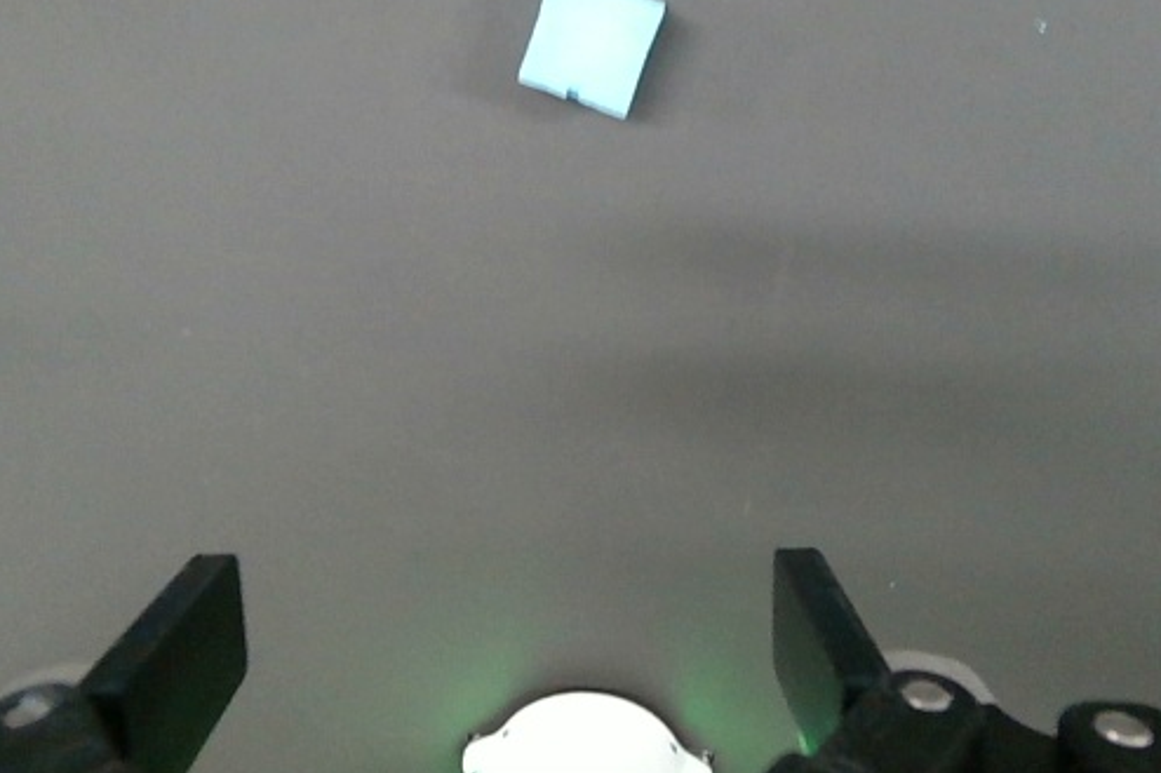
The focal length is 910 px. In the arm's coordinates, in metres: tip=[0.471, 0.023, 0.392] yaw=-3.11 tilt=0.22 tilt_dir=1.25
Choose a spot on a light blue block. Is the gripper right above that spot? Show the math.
Light blue block: at (595, 27)
Spot straight below the gripper: (600, 176)
Offset right in the picture ≈ 0.001 m
Offset up in the picture ≈ 0.088 m
Picture right, in the arm's axes = (cos(yaw), sin(yaw)) = (cos(-3.11), sin(-3.11)) = (-1.000, -0.032)
Picture up, in the arm's axes = (-sin(yaw), cos(yaw)) = (0.032, -1.000)
Move = offset right × picture right + offset up × picture up = 0.001 × (-1.000, -0.032) + 0.088 × (0.032, -1.000) = (0.002, -0.088) m
Goal = tip + move = (0.471, 0.023) + (0.002, -0.088) = (0.473, -0.065) m
Distance to move = √(0.002² + (-0.088)²) = 0.088 m
Lined up (within 0.02 m)? 0.088 ≥ 0.02, so no
